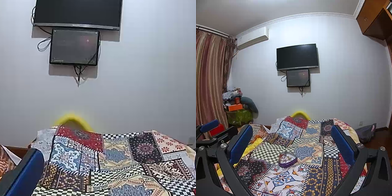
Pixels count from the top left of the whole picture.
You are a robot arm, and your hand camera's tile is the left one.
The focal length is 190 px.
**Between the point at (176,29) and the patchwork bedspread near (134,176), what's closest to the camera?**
It's the patchwork bedspread near (134,176).

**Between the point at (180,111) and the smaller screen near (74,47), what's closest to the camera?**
It's the smaller screen near (74,47).

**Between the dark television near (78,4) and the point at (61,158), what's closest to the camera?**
It's the point at (61,158).

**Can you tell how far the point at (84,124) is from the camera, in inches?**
65.7 in.

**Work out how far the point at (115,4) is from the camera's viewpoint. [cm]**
Roughly 145.1 cm from the viewpoint.

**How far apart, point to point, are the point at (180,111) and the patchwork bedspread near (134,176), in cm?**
roughly 131.1 cm

